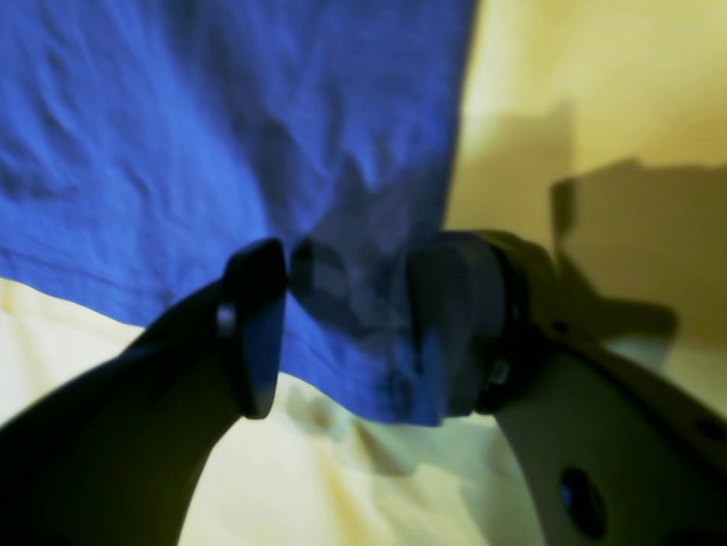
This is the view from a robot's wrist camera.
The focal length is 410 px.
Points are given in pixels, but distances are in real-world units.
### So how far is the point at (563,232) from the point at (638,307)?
Somewhere around 0.026 meters.

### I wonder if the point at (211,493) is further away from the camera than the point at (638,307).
yes

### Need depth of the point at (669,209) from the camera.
0.092 meters.

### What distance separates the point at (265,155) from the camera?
The point at (265,155) sits about 0.122 meters away.

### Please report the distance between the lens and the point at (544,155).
It's roughly 0.099 meters from the lens.

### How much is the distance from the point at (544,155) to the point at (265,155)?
It's about 0.076 meters.

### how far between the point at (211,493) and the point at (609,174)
Roughly 0.181 meters.

